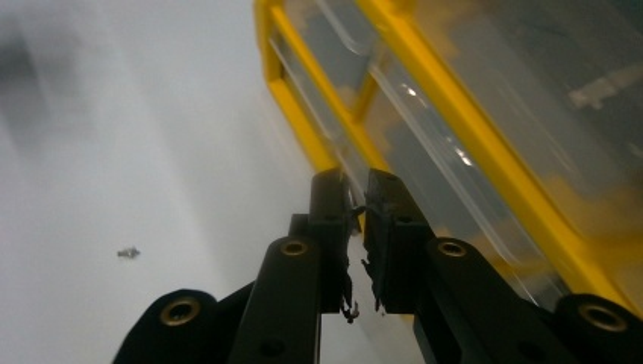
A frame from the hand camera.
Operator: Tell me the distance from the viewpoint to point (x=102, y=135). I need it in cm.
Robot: 34.1 centimetres
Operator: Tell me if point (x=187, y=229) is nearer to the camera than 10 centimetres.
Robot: no
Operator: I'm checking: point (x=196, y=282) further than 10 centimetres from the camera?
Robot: yes
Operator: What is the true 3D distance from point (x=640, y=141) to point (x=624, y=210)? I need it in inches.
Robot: 0.9 inches
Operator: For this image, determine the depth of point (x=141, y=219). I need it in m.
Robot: 0.316 metres
